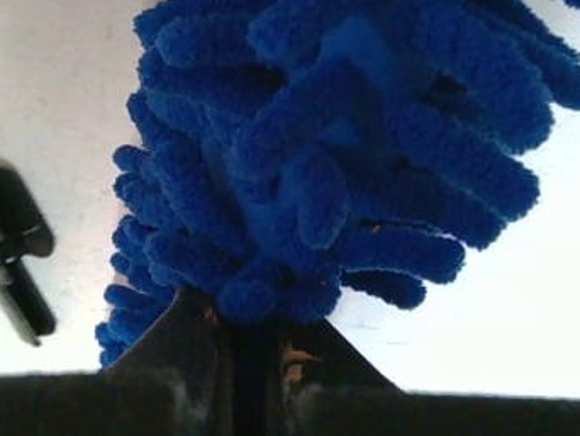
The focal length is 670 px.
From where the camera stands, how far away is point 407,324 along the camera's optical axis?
0.194 metres

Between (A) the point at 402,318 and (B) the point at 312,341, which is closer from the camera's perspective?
(B) the point at 312,341

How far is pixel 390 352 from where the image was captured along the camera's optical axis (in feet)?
0.303

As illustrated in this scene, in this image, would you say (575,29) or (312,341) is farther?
(575,29)

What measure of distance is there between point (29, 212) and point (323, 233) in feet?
0.569

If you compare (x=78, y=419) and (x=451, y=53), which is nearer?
(x=78, y=419)

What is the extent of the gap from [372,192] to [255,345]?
0.087 feet

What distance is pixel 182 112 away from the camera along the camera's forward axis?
105mm

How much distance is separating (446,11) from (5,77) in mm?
168

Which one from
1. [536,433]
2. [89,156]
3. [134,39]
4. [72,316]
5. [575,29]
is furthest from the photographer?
[72,316]

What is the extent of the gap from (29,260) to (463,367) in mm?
158

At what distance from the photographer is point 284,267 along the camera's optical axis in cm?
9.7

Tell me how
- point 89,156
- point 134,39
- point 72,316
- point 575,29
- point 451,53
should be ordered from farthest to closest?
point 72,316 → point 89,156 → point 134,39 → point 575,29 → point 451,53

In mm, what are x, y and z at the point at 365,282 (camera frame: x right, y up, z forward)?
(13, -11, 114)

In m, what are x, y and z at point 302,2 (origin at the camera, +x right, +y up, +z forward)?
(0.002, 0.027, 0.083)

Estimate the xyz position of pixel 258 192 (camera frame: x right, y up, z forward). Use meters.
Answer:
(-0.004, 0.004, 0.095)

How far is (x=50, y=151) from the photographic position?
0.709ft

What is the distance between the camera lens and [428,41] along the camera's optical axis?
8.4 cm

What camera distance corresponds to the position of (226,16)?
0.093 meters

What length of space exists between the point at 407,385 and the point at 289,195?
0.093ft

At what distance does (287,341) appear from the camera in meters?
0.096

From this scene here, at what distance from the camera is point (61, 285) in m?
0.247

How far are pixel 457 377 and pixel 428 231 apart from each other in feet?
0.362
